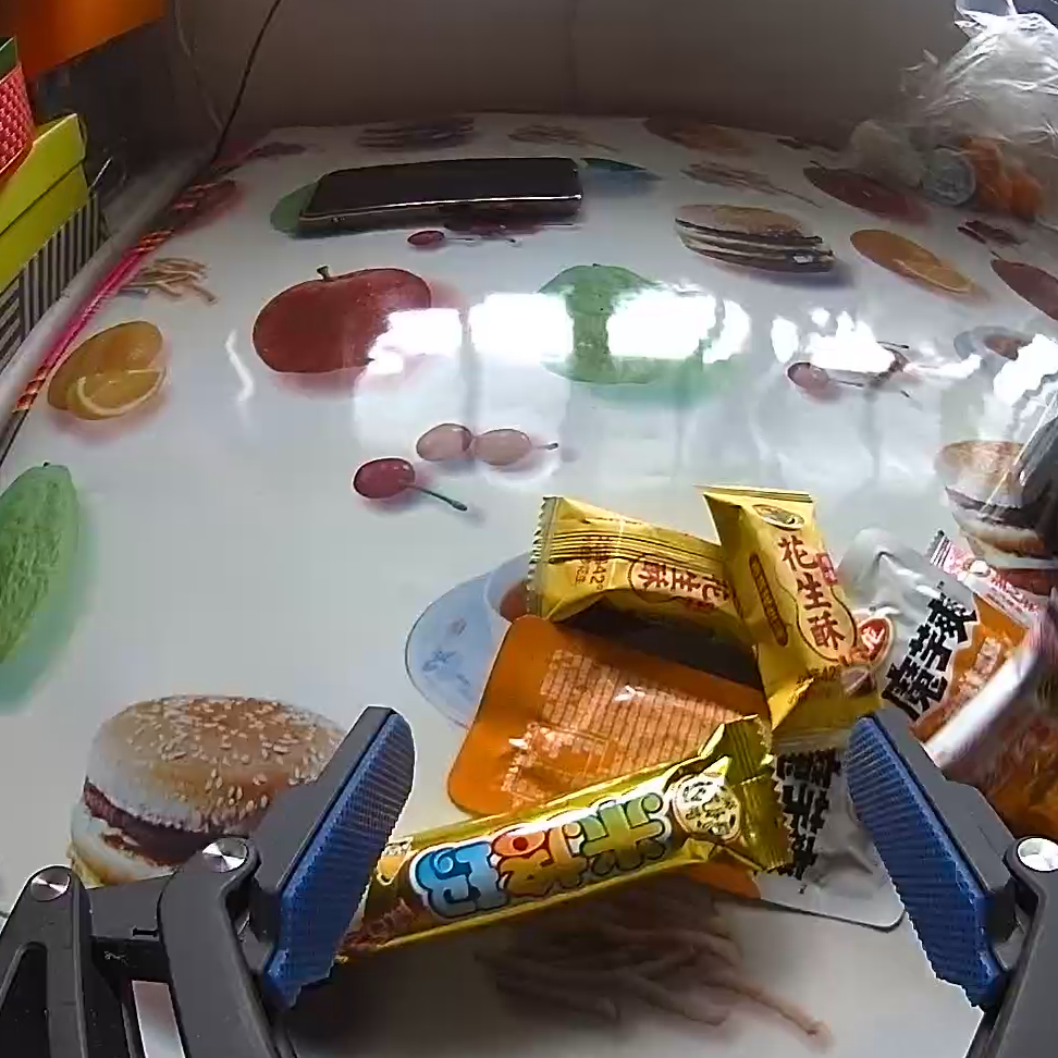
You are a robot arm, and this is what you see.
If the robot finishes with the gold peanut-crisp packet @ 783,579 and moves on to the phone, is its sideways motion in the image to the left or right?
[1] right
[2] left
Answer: 2
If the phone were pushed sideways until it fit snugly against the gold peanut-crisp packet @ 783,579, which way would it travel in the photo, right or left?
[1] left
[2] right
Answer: 2
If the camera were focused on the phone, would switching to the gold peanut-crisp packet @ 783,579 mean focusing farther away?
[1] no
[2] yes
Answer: 1
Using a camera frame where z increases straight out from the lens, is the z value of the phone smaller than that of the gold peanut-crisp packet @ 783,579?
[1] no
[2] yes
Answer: 1
